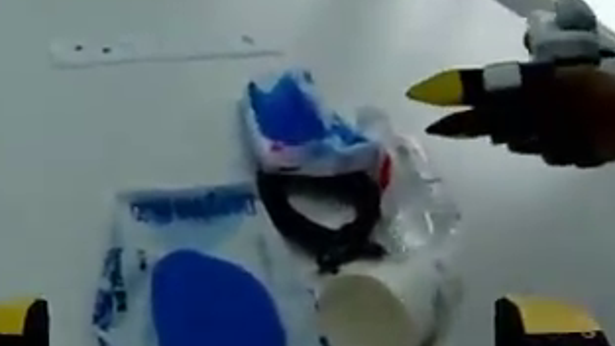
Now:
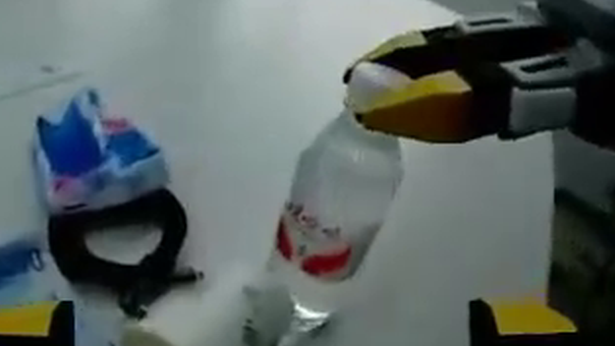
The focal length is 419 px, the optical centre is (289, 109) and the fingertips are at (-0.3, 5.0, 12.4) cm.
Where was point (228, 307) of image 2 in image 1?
[423, 275]
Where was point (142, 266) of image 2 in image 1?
[340, 232]
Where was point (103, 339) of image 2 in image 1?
[302, 285]
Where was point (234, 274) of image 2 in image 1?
[426, 252]
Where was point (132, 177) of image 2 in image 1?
[347, 156]
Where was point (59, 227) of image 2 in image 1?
[267, 183]
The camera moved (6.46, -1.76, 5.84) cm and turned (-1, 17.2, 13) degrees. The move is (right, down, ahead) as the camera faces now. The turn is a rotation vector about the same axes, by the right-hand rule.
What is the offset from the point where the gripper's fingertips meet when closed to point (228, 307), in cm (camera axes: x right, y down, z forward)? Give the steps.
Same point in image 1: (423, 275)
Lens distortion: too large to triangulate
Depth by eye ≈ 19.6 cm
Right of the camera ≈ -3.1 cm
Down from the camera ≈ 10.2 cm
From the fingertips = (right, down, depth) - fingertips = (-3.1, 10.2, 19.6) - (-0.3, 5.0, 12.4) = (-2.8, 5.2, 7.2) cm
Would closing now pinch that exact spot? no
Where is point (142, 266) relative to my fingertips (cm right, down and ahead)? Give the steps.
Same point in image 1: (340, 232)
Lens distortion: too large to triangulate
Depth by eye ≈ 25.2 cm
Right of the camera ≈ -9.8 cm
Down from the camera ≈ 10.4 cm
From the fingertips = (right, down, depth) - fingertips = (-9.8, 10.4, 25.2) - (-0.3, 5.0, 12.4) = (-9.5, 5.4, 12.8) cm
Would closing now pinch that exact spot? no
